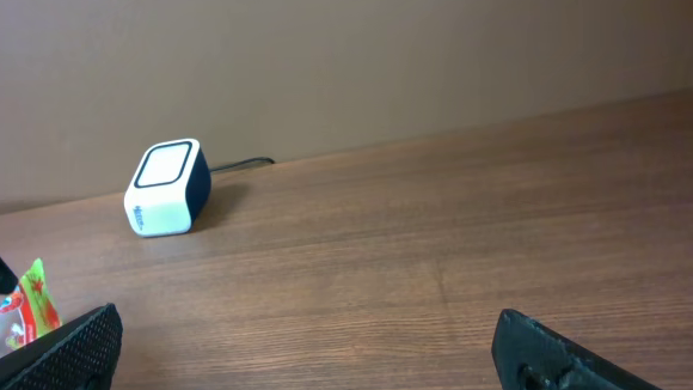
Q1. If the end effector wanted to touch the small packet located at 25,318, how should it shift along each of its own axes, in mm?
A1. left by 254mm, then down by 181mm, then forward by 189mm

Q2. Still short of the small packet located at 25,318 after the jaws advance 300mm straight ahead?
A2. nope

